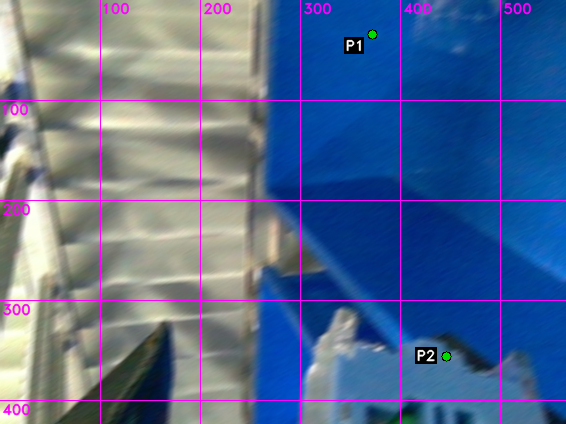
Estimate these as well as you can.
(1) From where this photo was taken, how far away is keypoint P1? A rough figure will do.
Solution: roughly 21 inches
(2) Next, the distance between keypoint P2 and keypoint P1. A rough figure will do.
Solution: roughly 20 inches
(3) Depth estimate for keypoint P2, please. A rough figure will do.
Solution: roughly 3 inches
